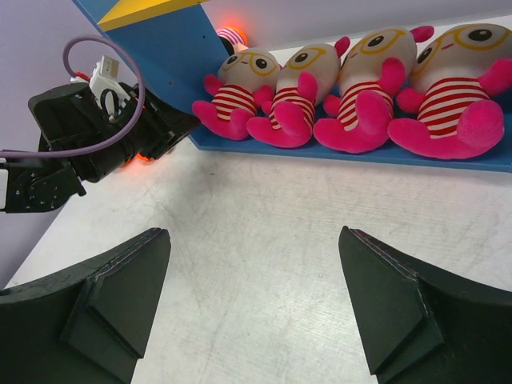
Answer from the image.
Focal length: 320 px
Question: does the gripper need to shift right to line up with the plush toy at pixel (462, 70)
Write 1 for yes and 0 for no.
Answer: 1

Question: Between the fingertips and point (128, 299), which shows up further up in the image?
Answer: The fingertips.

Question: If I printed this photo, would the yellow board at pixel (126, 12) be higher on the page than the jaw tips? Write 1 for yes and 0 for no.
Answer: 1.

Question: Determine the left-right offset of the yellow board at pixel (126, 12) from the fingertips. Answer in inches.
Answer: Left 6.3 in.

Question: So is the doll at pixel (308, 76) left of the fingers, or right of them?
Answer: Right.

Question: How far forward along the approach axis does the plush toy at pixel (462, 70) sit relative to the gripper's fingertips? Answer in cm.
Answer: 25.5 cm.

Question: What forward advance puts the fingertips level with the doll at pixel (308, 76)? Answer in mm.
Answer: 328 mm.

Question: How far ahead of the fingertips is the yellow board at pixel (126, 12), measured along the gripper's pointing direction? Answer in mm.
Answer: 349 mm.

